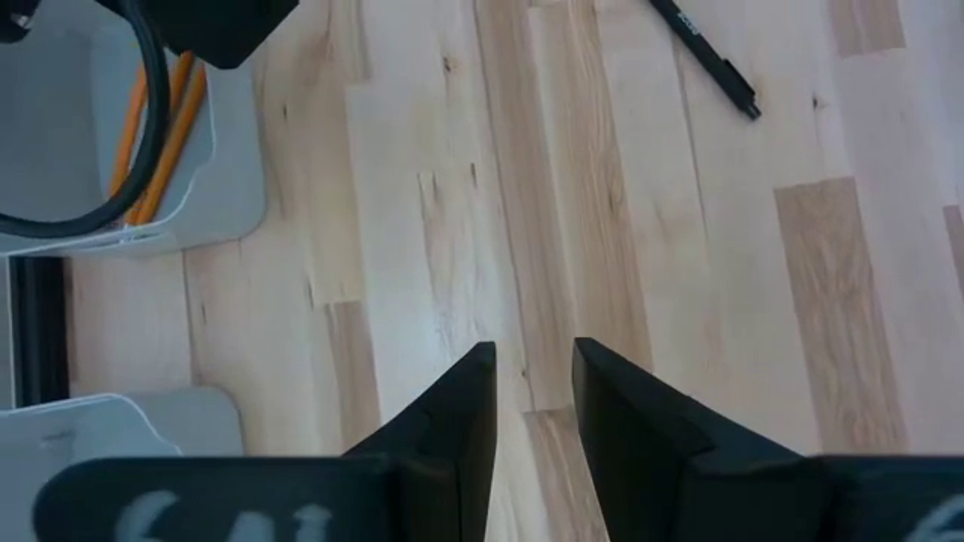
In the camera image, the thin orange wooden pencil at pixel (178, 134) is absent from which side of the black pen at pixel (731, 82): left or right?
right
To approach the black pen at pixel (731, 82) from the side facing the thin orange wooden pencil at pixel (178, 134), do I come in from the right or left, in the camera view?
left
